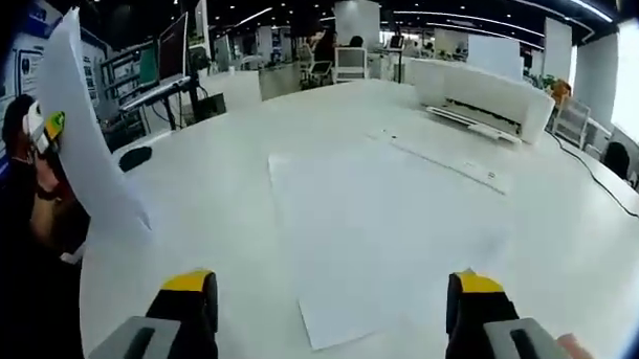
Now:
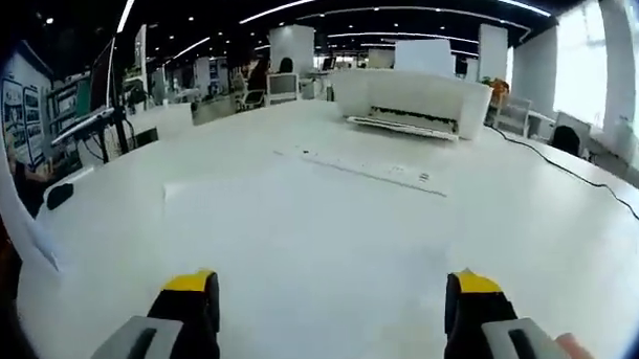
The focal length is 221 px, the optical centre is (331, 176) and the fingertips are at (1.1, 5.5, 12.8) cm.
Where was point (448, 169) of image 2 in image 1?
[511, 169]
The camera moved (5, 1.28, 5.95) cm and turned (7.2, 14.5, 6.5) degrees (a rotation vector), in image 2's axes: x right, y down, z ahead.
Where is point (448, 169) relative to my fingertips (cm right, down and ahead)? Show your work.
Same point in image 1: (511, 169)
Lens distortion: too large to triangulate
Depth ≈ 31.8 cm
Right of the camera ≈ 18.7 cm
Down from the camera ≈ -1.2 cm
Offset = (right, down, depth) - fingertips = (18.7, -1.2, 31.8) - (1.1, 5.5, 12.8) = (17.6, -6.7, 19.0) cm
Between the fingers? no
